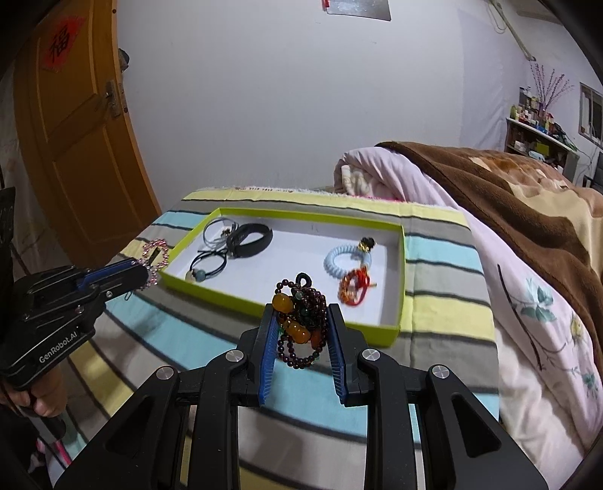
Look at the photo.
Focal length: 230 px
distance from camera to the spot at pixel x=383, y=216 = 0.342 metres
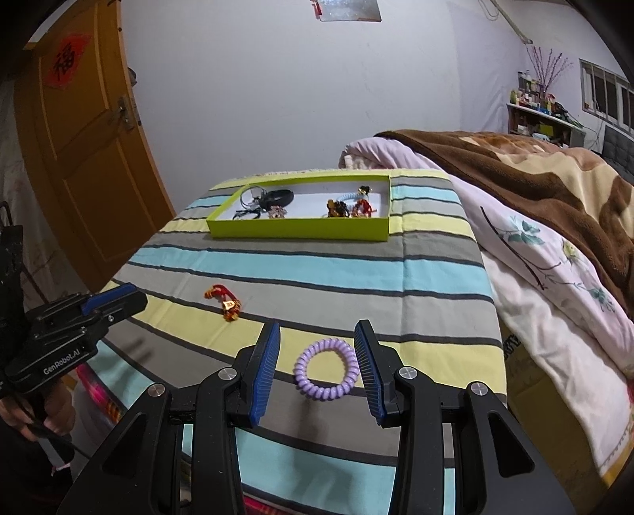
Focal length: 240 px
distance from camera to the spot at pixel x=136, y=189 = 0.914 metres
